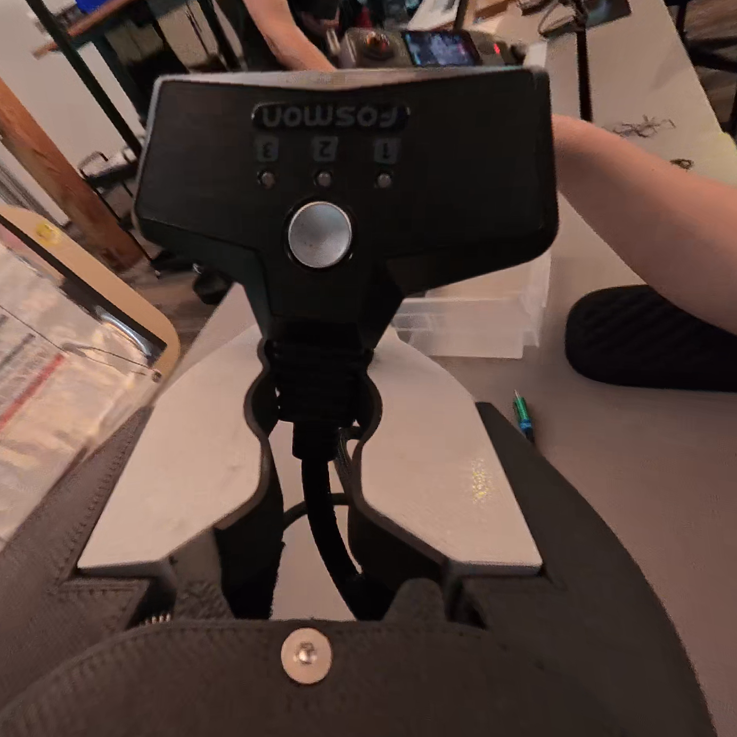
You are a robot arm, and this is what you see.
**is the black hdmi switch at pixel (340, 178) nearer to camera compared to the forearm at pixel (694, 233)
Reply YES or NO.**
YES.

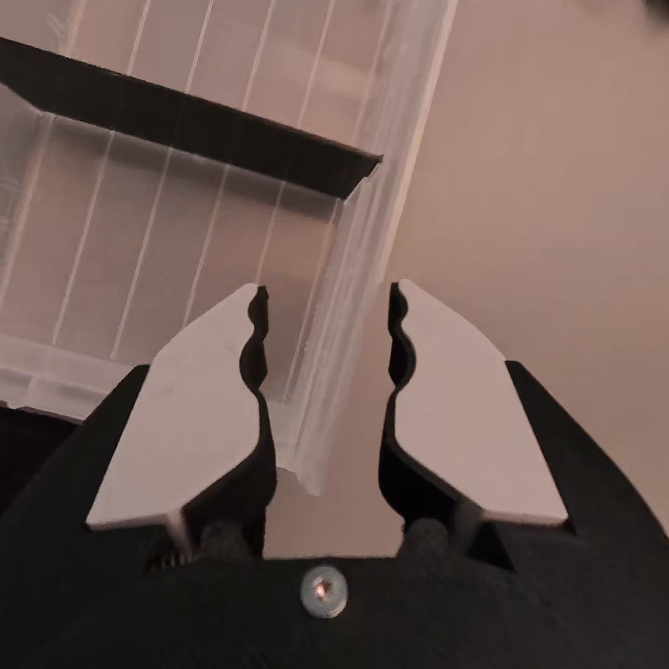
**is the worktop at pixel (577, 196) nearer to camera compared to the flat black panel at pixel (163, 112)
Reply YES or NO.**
NO.

